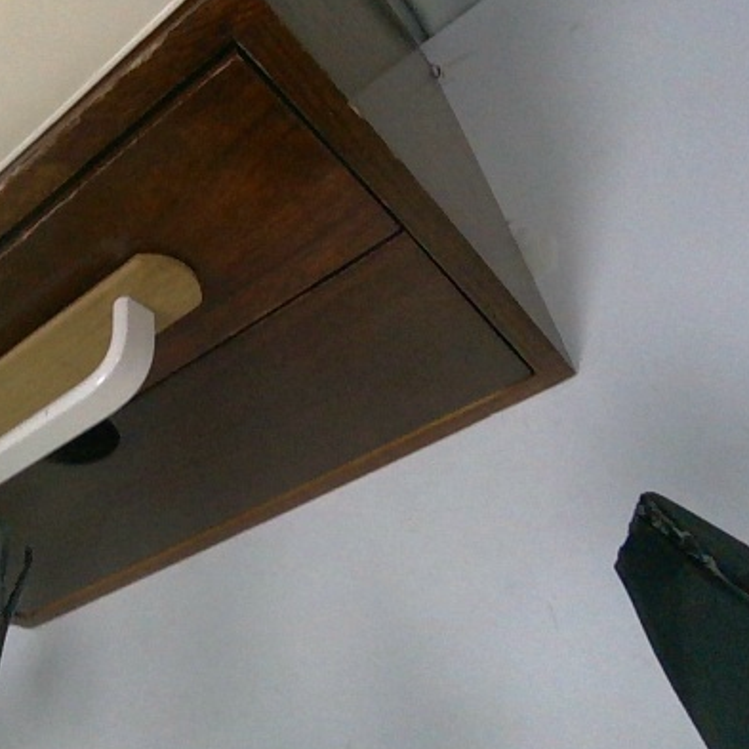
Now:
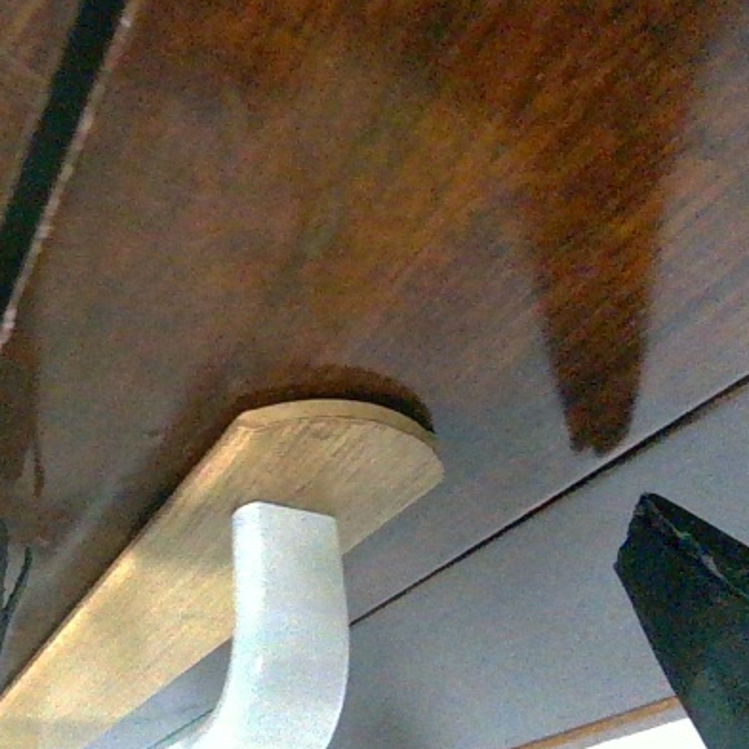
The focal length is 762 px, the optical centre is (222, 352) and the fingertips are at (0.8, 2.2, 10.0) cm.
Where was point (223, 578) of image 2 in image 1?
[93, 339]
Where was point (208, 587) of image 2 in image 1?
[83, 344]
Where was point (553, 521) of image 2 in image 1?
[242, 341]
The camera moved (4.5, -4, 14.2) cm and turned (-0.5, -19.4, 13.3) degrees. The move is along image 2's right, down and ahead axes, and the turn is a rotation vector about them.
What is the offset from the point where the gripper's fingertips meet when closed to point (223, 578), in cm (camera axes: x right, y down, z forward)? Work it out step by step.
In image 1: (93, 339)
Lens distortion: small
With the camera's turn undone = (93, 339) rotated by (0.5, 19.4, -13.3) degrees = (351, 332)
Disparity in y = 332 − 578 = -246 px
Pixels from centre = 332 − 352 = -20 px
Depth = (focal length × move down − pixels from centre × move ahead) ÷ disparity = (762 × (-4) − (-20) × 14.2) ÷ (-246) = (-3048 − (-284)) ÷ (-246) = -2764 ÷ (-246) = 11.2 cm
Right of the camera = (x − centre x) × depth ÷ focal length = (223 − 222) × 11.2 ÷ 762 = 0.0 cm
Down from the camera = (y − centre y) × depth ÷ focal length = (578 − 352) × 11.2 ÷ 762 = 3.3 cm
Offset = (right, down, depth) − fingertips = (0.0, 3.3, 11.2) − (0.8, 2.2, 10.0) = (-0.8, 1.1, 1.2) cm
Is that point where the fingertips would close? maybe
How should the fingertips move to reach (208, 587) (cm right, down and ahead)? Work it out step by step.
In image 1: (83, 344)
Lens distortion: small
With the camera's turn undone = (83, 344) rotated by (0.5, 19.4, -13.3) degrees = (342, 339)
Disparity in y = 339 − 587 = -248 px
Pixels from centre = 339 − 352 = -13 px
Depth = (focal length × move down − pixels from centre × move ahead) ÷ disparity = (762 × (-4) − (-13) × 14.2) ÷ (-248) = (-3048 − (-184.6)) ÷ (-248) = -2863.4 ÷ (-248) = 11.5 cm
Right of the camera = (x − centre x) × depth ÷ focal length = (208 − 222) × 11.5 ÷ 762 = -0.2 cm
Down from the camera = (y − centre y) × depth ÷ focal length = (587 − 352) × 11.5 ÷ 762 = 3.5 cm
Offset = (right, down, depth) − fingertips = (-0.2, 3.5, 11.5) − (0.8, 2.2, 10.0) = (-1.0, 1.3, 1.5) cm
Is that point where the fingertips would close? no
